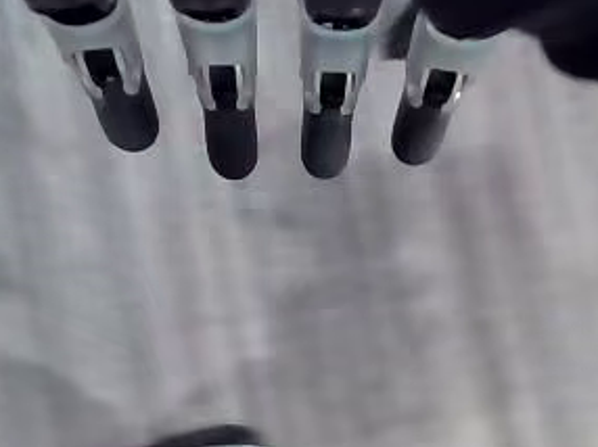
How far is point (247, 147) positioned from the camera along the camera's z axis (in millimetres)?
184

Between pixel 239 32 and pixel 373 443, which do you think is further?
pixel 373 443

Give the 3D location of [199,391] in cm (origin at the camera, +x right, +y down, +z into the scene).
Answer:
(-8.5, 14.4, 54.4)

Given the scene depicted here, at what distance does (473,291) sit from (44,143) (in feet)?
1.374

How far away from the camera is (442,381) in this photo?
2.029 feet

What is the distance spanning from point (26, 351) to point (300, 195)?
273mm

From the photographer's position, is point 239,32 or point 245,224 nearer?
point 239,32

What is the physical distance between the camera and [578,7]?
0.071m

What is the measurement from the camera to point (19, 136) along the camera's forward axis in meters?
0.565

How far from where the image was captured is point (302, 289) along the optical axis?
1.953 feet

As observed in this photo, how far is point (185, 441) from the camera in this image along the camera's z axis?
0.527m

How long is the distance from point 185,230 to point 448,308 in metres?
0.265

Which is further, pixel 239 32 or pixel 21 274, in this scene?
pixel 21 274

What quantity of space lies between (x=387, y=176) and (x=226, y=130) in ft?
1.578

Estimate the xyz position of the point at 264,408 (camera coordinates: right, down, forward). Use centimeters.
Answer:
(-3.0, 16.2, 55.6)

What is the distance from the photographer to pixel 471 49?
0.121 metres

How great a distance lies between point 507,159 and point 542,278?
0.418ft

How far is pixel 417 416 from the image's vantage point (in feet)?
1.977

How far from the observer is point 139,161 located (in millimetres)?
579

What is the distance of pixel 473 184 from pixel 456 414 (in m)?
0.231

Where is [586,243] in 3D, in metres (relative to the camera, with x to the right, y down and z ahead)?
(0.300, 0.023, 0.691)
